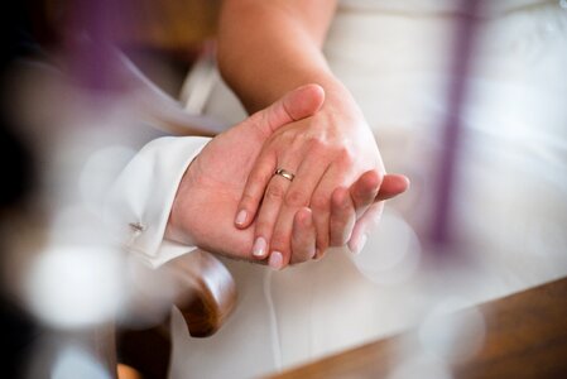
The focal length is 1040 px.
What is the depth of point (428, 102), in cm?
98.7
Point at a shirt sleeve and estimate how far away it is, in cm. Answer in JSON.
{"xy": [150, 197], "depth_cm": 79.3}
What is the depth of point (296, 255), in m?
0.75
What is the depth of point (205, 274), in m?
0.75
